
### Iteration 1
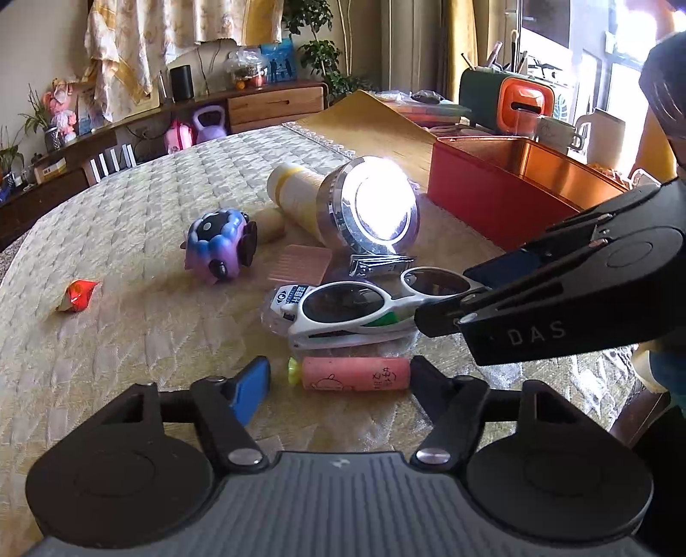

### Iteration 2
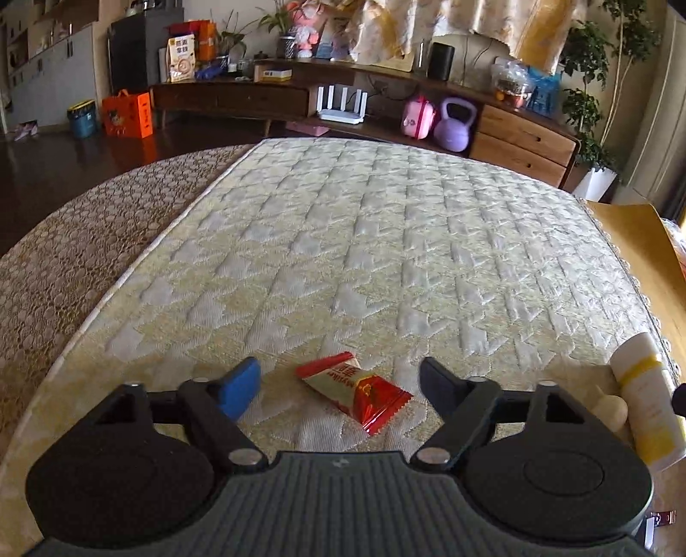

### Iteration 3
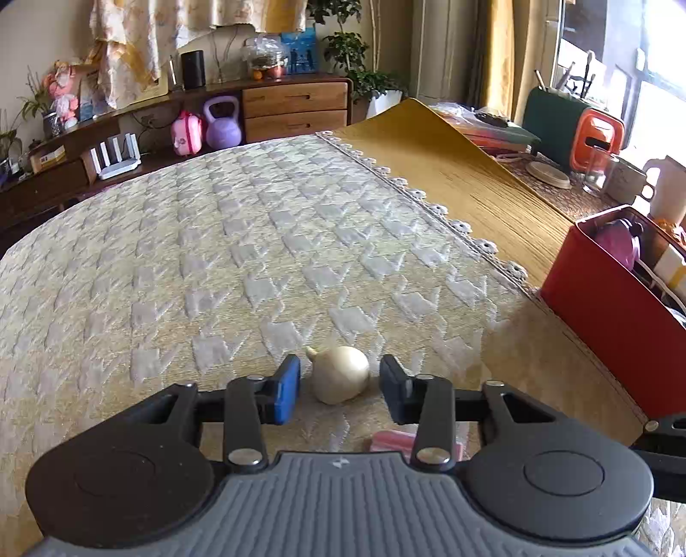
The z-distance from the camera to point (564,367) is 17cm.
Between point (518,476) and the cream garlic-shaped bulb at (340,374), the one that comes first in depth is point (518,476).
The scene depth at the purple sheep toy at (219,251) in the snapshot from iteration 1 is 19cm.
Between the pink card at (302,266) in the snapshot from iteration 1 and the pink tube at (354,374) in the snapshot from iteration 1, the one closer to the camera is the pink tube.
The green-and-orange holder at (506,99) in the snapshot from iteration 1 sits 50cm from the camera.
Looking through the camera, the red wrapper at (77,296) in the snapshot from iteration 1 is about 19cm away.
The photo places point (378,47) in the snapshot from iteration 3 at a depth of 135cm.
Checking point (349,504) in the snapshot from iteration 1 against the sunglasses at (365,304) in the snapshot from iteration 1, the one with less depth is point (349,504) in the snapshot from iteration 1.
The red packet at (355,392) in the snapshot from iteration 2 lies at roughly 14cm from the camera.
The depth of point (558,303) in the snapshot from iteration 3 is 20cm.
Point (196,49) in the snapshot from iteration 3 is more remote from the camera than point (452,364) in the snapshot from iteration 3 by 103cm.
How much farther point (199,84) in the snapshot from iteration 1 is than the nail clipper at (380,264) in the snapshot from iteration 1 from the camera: 127cm.
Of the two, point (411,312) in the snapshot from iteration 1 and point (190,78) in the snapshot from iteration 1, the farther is point (190,78) in the snapshot from iteration 1.
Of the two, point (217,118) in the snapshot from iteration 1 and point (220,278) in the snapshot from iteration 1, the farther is point (217,118) in the snapshot from iteration 1.
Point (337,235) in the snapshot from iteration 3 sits 27cm from the camera.
